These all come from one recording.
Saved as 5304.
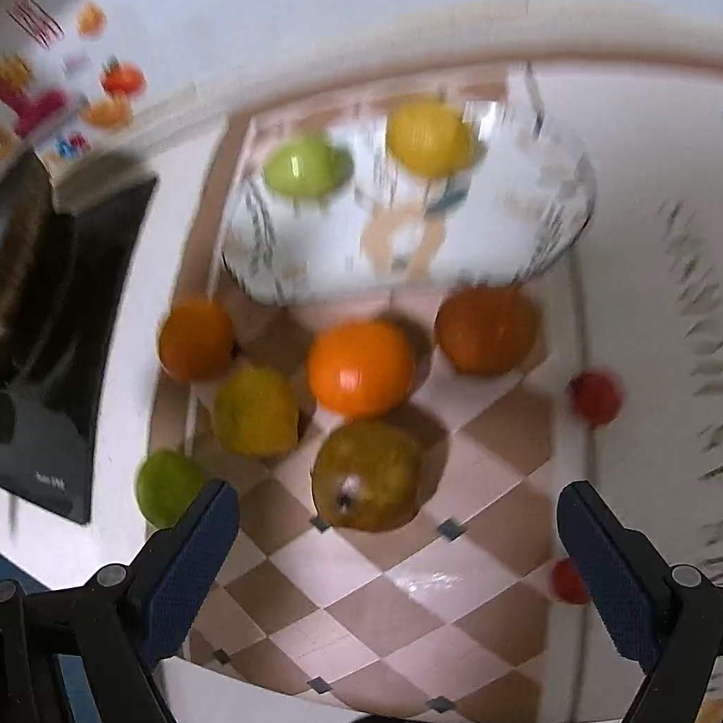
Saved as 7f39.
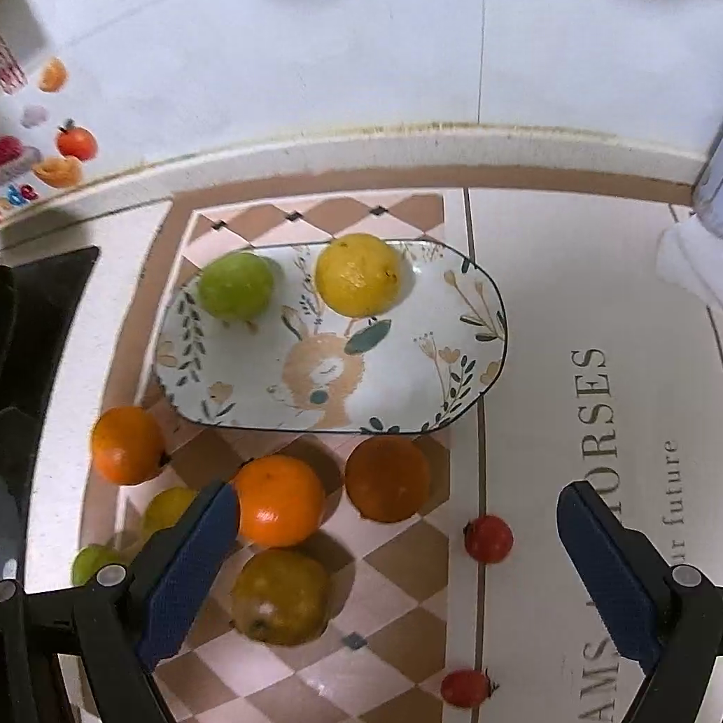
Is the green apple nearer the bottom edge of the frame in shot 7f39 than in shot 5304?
Yes.

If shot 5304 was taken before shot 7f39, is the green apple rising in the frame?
No.

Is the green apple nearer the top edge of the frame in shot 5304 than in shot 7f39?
Yes.

